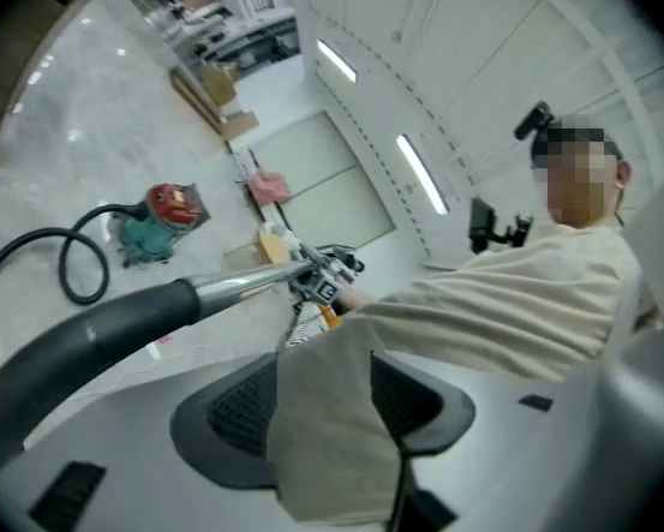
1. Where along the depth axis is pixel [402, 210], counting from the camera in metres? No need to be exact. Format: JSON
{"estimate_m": 3.6}
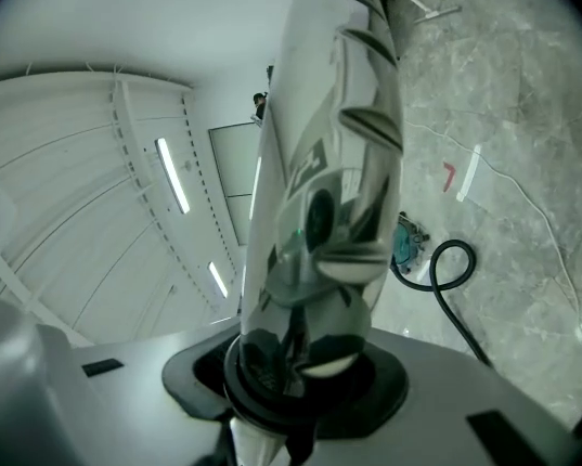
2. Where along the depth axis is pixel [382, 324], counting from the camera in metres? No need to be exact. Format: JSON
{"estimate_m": 1.4}
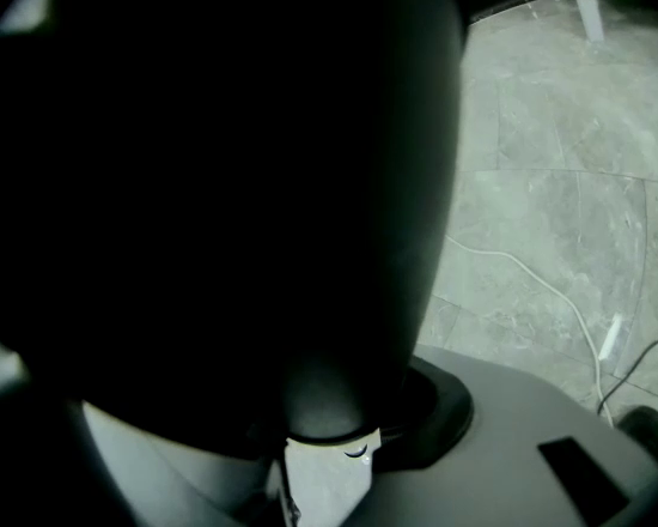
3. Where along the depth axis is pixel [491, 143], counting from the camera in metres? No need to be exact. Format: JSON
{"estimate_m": 0.3}
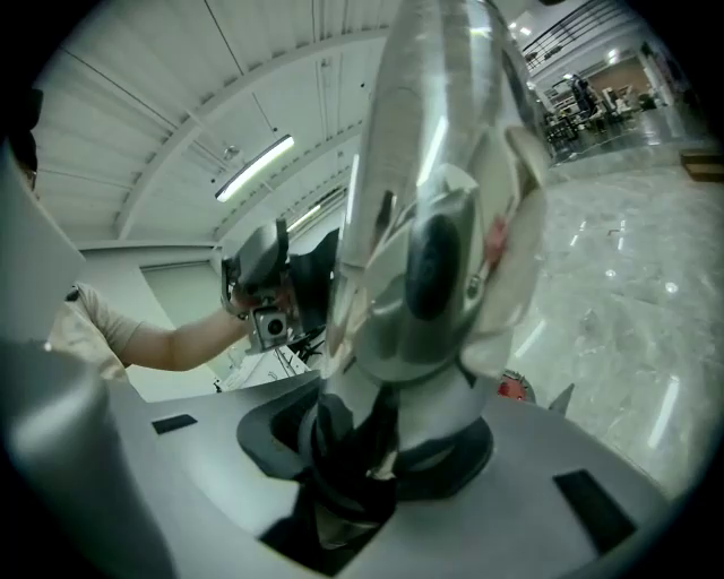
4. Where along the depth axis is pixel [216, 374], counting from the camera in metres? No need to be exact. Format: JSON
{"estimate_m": 1.3}
